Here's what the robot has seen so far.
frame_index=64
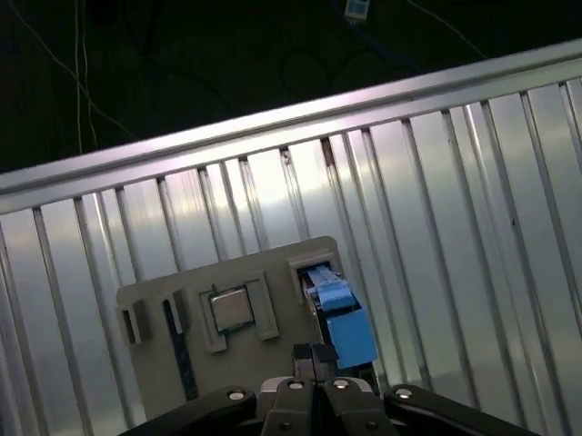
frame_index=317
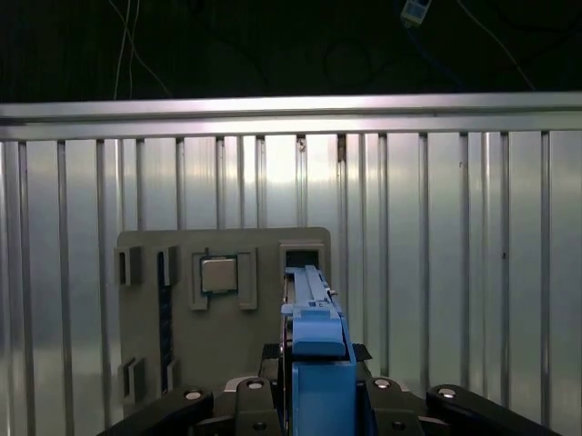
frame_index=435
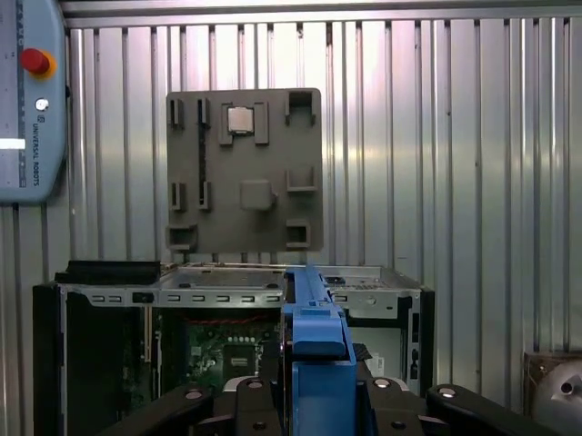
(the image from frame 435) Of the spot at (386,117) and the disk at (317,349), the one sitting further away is the spot at (386,117).
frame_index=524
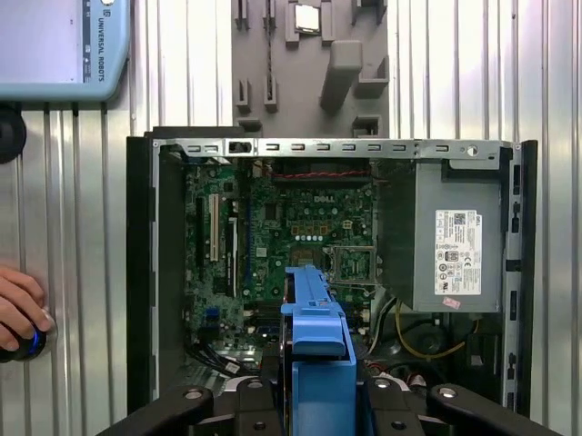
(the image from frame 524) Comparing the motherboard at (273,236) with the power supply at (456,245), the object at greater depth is the motherboard.
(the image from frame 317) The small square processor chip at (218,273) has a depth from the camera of thirty-four centimetres.
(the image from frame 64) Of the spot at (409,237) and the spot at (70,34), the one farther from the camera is the spot at (70,34).
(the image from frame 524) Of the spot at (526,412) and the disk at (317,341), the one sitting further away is the spot at (526,412).
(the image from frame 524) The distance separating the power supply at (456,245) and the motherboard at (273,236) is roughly twenty-two centimetres.
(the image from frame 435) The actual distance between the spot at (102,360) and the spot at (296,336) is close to thirty-eight centimetres.
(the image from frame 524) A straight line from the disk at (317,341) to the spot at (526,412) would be thirty-one centimetres long.
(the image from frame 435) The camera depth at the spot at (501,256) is forty-nine centimetres.
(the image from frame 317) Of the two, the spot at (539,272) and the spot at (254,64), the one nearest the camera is the spot at (539,272).
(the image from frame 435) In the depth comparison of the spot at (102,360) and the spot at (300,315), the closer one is the spot at (300,315).
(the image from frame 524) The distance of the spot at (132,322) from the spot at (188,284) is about fifteen centimetres.
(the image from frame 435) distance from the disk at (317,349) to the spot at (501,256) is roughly forty-six centimetres
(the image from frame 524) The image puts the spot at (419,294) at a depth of thirty-three centimetres.
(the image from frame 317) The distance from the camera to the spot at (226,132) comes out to thirty-six centimetres.
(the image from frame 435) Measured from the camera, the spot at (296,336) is thirteen centimetres away.
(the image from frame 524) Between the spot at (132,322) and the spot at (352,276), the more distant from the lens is the spot at (352,276).
